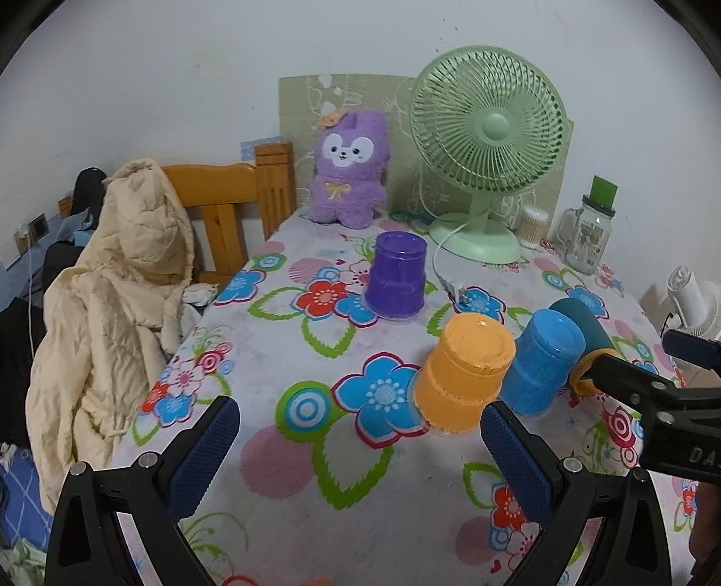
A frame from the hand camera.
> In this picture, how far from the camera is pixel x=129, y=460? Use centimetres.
~15.3 cm
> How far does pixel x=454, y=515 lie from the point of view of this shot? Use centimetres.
~14.8 cm
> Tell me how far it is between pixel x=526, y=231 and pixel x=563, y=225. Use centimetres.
~8.7 cm
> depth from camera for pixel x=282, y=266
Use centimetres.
~39.9 cm
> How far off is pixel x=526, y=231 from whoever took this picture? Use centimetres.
~49.1 cm
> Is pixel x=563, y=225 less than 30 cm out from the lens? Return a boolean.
False
